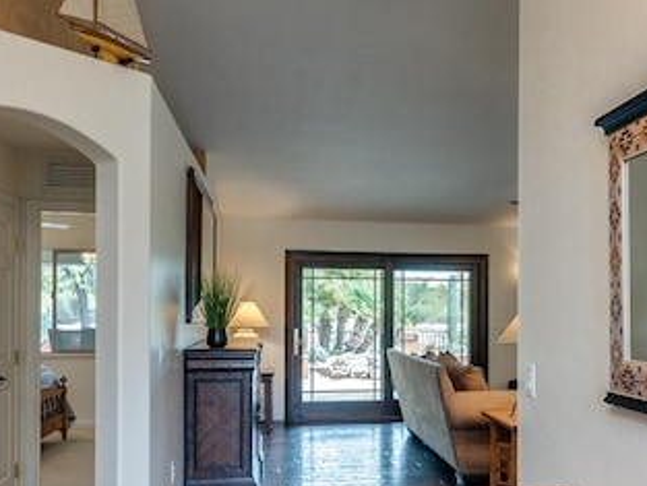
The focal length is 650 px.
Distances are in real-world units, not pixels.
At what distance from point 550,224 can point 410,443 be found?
4768 millimetres

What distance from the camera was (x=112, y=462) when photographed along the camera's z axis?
3.35m

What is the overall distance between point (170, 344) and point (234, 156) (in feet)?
9.12

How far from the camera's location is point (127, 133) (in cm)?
345

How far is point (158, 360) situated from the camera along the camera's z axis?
147 inches

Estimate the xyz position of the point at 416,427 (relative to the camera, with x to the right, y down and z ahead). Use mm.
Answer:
(904, 1784, 6096)

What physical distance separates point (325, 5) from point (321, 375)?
4.82 metres

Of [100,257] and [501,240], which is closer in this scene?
[100,257]

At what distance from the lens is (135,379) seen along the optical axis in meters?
3.40

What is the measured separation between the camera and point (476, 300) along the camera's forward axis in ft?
27.4

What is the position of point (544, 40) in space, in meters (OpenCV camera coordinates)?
(0.81, -0.74, 2.34)

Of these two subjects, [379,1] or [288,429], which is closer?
[379,1]

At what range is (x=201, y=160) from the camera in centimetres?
648

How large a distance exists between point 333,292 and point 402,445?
8.04 feet

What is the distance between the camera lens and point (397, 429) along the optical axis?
7.34 m

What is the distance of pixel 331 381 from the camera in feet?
26.7

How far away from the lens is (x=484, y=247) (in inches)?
332

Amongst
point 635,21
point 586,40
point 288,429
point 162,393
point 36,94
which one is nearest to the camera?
point 635,21

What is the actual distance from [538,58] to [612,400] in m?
1.34

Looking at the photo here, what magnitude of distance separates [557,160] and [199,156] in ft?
15.4

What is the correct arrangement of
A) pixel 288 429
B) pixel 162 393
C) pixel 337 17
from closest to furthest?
1. pixel 162 393
2. pixel 337 17
3. pixel 288 429

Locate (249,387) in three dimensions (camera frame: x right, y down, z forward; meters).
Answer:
(-0.51, 1.04, 4.70)

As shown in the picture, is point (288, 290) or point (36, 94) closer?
point (36, 94)
